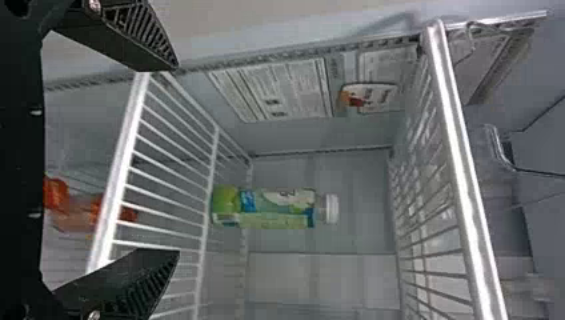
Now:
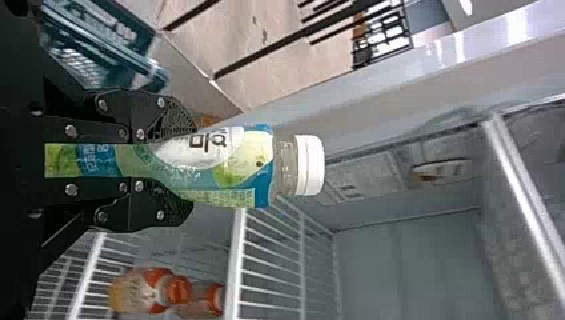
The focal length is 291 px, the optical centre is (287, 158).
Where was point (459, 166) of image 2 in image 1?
[387, 91]
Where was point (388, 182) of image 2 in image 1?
[315, 102]
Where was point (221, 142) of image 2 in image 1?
out of view
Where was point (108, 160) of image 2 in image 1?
out of view
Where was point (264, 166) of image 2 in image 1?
out of view
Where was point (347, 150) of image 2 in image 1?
[276, 46]
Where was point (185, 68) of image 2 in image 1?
out of view
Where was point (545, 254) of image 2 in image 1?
[455, 160]
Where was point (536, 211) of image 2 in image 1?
[456, 120]
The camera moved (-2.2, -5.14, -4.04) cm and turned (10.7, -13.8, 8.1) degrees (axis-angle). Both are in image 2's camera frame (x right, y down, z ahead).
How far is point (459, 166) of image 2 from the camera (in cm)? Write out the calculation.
Same point in image 1: (387, 91)
Lens distortion: small
Without the rotation = (387, 91) rotated by (-10.7, 13.8, -8.1) degrees = (461, 122)
Disparity in y = 122 - 166 = -44 px
Pixels from centre = 122 - 158 = -36 px
Depth = (focal length * move down - pixels from centre * move ahead) / disparity = (291 * (-5.14) - (-36) * (-4.04)) / (-44) = (-1495.74 - 145.44) / (-44) = -1641.18 / (-44) = 37.3 cm
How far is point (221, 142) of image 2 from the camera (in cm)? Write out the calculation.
Same point in image 1: out of view, so can't triangulate
Estimated depth ~ 13.8 cm
